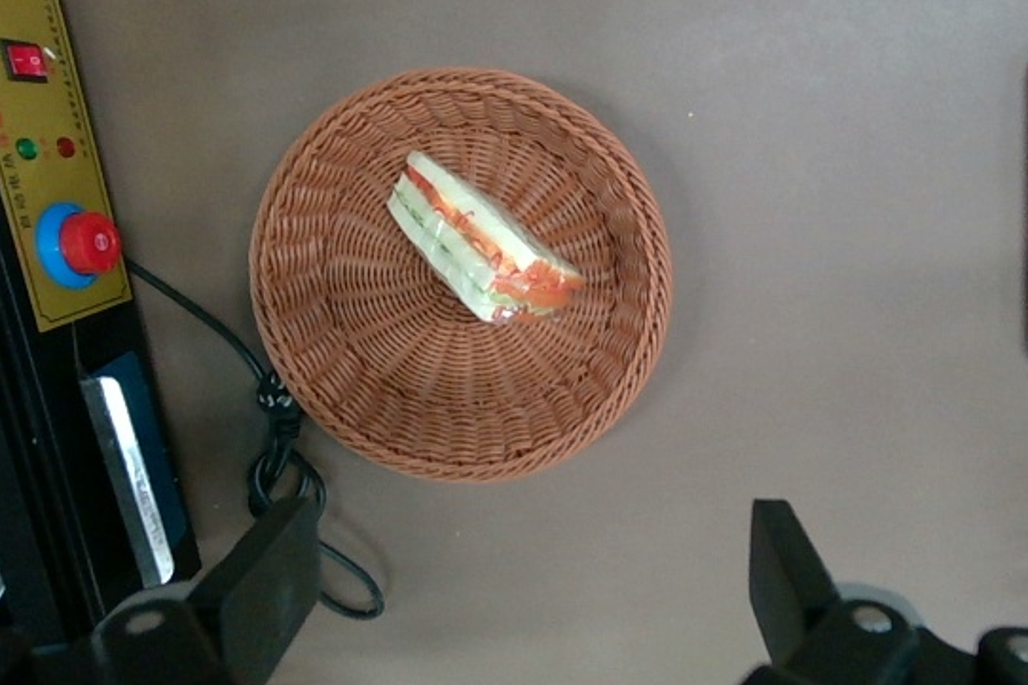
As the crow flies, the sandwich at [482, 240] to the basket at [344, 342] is 178 millimetres.
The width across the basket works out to 294 millimetres.
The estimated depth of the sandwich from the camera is 453 millimetres.
